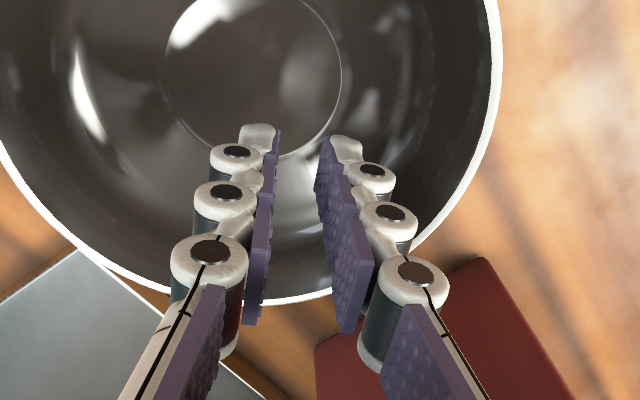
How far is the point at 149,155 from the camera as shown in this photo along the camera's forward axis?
0.21 m

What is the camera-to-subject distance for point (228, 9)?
18.6cm

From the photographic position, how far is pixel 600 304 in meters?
0.29

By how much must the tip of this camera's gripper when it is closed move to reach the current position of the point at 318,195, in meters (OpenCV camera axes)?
(0.006, 0.004, 0.010)

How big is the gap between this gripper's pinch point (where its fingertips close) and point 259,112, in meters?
0.07

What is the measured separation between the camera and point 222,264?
89 mm

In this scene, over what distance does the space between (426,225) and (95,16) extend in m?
0.15

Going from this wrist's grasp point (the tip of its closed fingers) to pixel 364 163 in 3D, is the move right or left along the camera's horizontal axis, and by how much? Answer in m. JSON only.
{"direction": "right", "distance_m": 0.020}

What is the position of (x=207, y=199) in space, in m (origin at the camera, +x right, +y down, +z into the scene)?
(-0.026, 0.000, 0.108)

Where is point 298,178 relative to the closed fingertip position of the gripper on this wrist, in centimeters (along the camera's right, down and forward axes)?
(-0.3, -0.5, 7.2)

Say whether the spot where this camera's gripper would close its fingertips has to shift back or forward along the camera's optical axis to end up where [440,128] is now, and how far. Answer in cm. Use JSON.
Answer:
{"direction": "forward", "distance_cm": 4.3}

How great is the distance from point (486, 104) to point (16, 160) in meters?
0.17

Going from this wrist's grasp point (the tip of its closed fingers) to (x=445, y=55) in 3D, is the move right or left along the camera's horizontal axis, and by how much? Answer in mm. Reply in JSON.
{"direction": "right", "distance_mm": 55}

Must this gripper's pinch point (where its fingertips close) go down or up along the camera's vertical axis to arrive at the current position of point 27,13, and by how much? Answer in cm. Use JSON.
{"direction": "up", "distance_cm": 5.8}

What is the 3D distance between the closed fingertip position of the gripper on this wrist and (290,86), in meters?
0.07

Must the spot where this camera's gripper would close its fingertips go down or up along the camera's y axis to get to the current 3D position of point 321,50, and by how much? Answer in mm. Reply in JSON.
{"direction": "up", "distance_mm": 58}

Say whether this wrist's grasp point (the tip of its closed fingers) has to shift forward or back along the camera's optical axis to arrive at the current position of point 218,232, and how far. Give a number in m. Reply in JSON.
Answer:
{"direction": "back", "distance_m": 0.046}

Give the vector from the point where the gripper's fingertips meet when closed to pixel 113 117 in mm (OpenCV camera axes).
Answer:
(-80, -30, 47)

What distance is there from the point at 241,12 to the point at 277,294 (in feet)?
0.39

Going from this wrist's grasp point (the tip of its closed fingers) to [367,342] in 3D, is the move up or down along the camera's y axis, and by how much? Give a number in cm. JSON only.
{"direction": "down", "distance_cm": 3.7}
